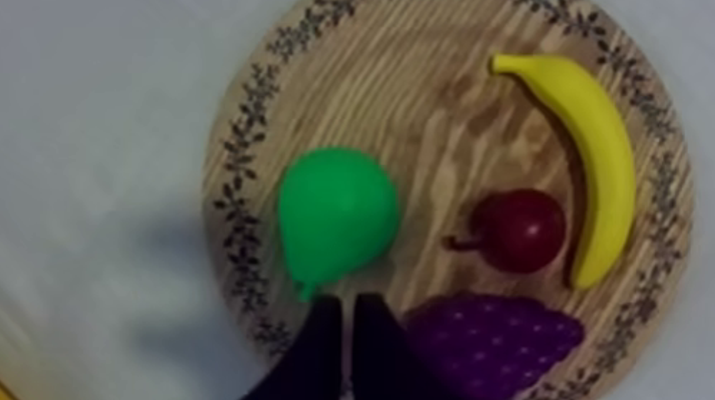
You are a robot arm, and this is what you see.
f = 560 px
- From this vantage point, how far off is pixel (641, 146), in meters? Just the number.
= 0.349
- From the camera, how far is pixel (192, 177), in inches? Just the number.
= 14.4
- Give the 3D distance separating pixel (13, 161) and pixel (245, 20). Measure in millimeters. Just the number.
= 214
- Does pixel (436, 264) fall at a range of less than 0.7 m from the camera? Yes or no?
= yes
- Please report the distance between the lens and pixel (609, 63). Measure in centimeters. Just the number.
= 35.1
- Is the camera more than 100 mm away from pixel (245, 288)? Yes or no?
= yes
